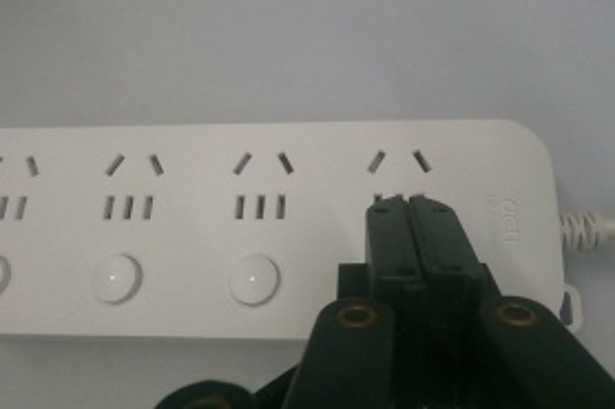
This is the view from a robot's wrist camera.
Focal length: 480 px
In a mirrored copy of the camera image, which side of the power strip would the round button at <255, 273> appear on: left or right? left
Turning the photo upside down by spinning it 180 degrees, on which side would the power strip appear, right or left? right
